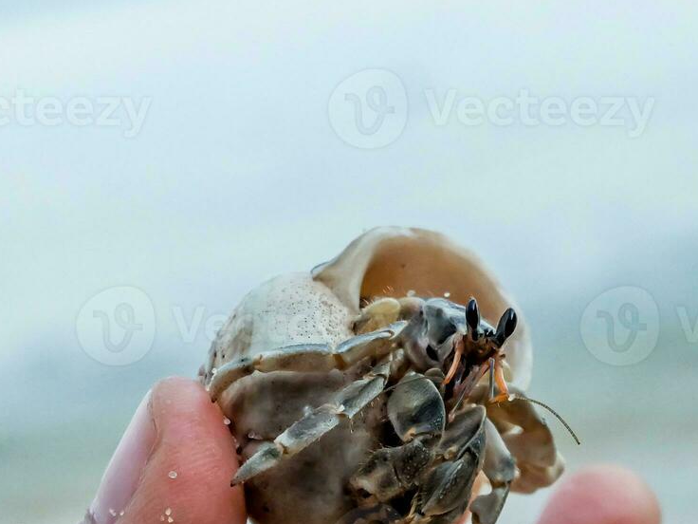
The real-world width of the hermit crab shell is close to 0.035 m.
